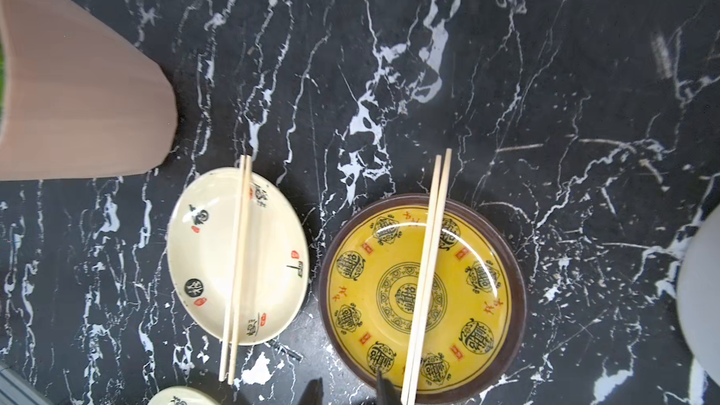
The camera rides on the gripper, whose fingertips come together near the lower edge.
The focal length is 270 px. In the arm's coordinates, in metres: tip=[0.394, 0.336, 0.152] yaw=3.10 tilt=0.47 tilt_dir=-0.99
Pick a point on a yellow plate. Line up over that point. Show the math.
Yellow plate: at (470, 329)
Going straight down, the gripper lands at: (398, 293)
Gap right in the picture ≈ 0.054 m
Gap up in the picture ≈ -0.022 m
Picture right, in the arm's axes = (cos(yaw), sin(yaw)) = (cos(3.10), sin(3.10)) = (-0.999, 0.042)
Picture up, in the arm's axes = (-sin(yaw), cos(yaw)) = (-0.042, -0.999)
Move = gap right · picture right + gap up · picture up = 0.054 · (-0.999, 0.042) + (-0.022) · (-0.042, -0.999) = (-0.053, 0.024) m
New position = tip + move = (0.394, 0.336) + (-0.053, 0.024) = (0.341, 0.360) m
Distance to move = √((-0.053)² + 0.024²) = 0.058 m
Lined up already (within 0.02 m)? 0.058 ≥ 0.02, so no
